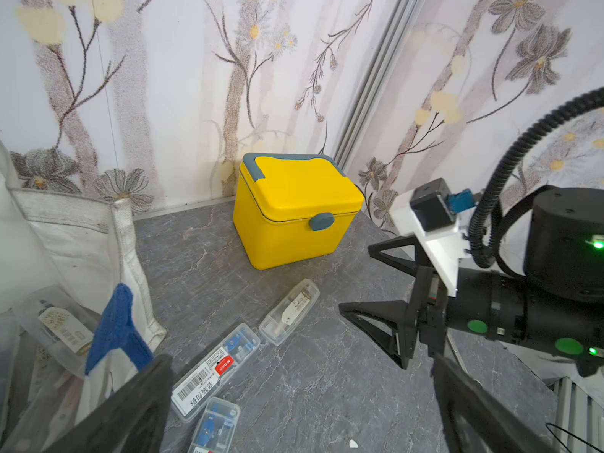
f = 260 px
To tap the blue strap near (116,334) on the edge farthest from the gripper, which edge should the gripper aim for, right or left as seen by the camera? left
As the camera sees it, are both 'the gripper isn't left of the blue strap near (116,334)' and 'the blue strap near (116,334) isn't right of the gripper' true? yes
